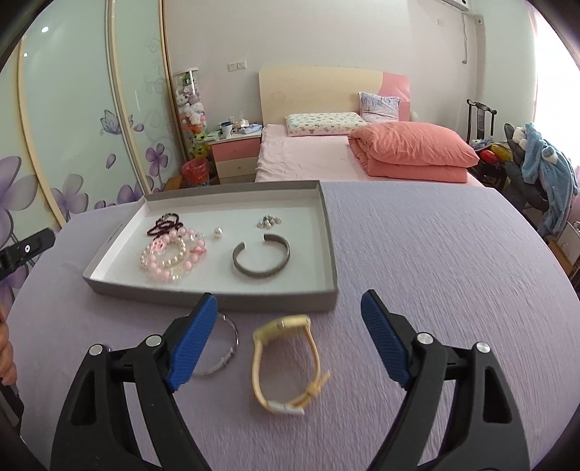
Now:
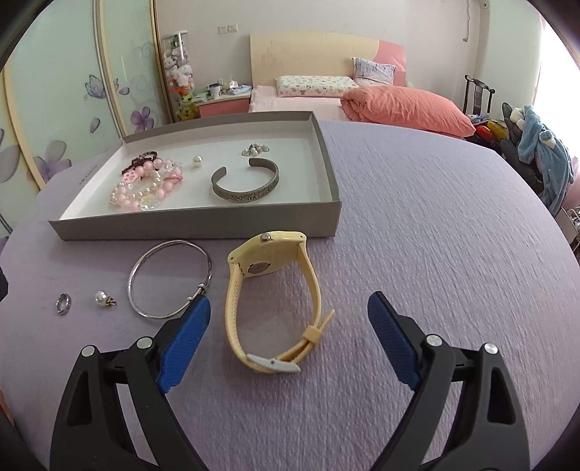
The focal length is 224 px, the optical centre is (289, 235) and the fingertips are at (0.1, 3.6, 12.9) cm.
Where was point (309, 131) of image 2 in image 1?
[316, 199]
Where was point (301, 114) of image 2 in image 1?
[309, 183]
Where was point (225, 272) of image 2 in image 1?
[248, 340]
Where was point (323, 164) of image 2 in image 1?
[327, 245]
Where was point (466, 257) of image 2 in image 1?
[449, 318]
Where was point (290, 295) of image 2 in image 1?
[298, 358]
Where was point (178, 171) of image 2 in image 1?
[202, 243]
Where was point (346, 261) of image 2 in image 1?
[342, 331]
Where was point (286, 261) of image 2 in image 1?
[296, 334]
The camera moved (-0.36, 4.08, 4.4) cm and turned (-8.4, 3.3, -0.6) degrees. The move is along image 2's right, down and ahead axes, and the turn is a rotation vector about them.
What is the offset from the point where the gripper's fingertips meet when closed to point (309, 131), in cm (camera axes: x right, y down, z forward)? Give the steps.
In image 1: (316, 199)
Lens distortion: too large to triangulate
Estimated depth ≈ 28.4 cm
Right of the camera ≈ 2.7 cm
Down from the camera ≈ -14.2 cm
From the fingertips = (right, down, depth) − fingertips = (2.7, -14.2, 28.4) − (0.1, 3.6, 12.9) = (2.6, -17.8, 15.5) cm
Would the fingertips close on that exact spot? no
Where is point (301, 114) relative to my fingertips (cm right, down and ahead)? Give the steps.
In image 1: (309, 183)
Lens distortion: too large to triangulate
Estimated depth ≈ 28.2 cm
Right of the camera ≈ 1.7 cm
Down from the camera ≈ -17.0 cm
From the fingertips = (right, down, depth) − fingertips = (1.7, -17.0, 28.2) − (0.1, 3.6, 12.9) = (1.6, -20.6, 15.3) cm
Would the fingertips close on that exact spot? no
